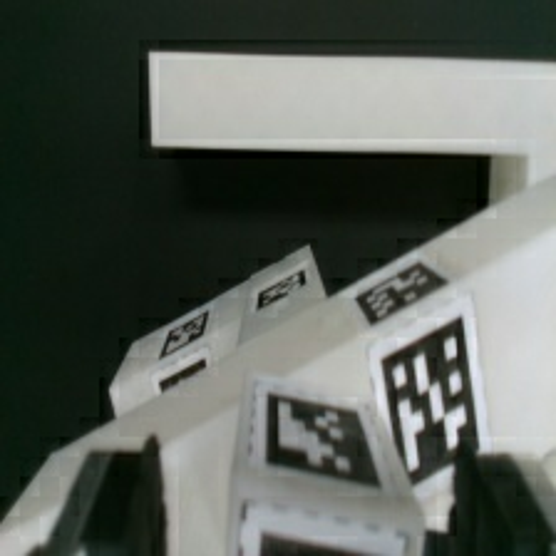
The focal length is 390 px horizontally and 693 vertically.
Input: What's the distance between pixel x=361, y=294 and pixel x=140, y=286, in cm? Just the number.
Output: 12.0
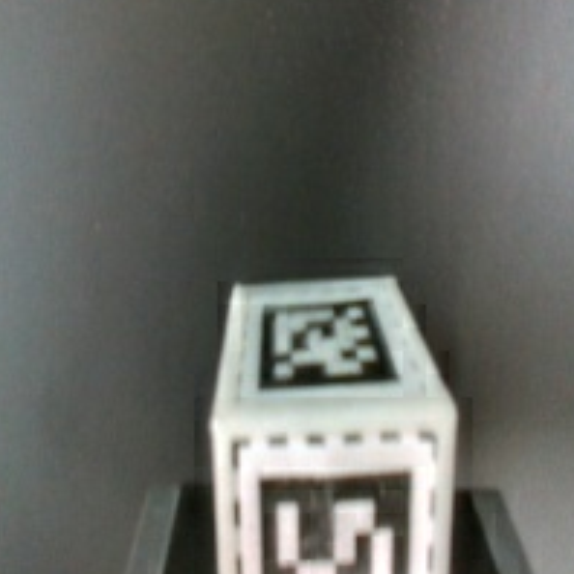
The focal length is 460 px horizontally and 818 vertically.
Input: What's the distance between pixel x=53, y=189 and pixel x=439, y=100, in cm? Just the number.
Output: 7.0
